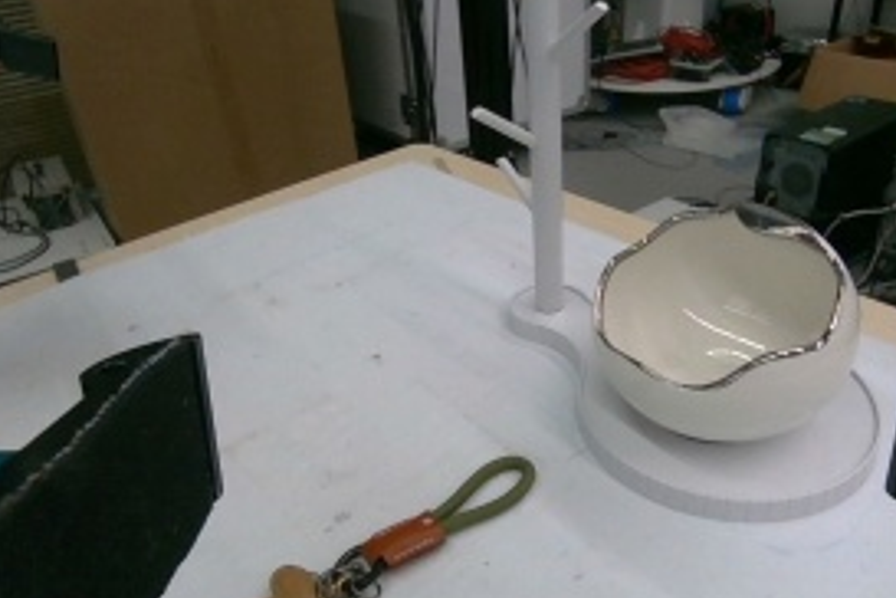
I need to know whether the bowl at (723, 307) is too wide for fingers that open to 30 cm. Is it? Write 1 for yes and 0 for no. 0
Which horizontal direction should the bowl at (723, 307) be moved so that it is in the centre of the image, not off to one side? left
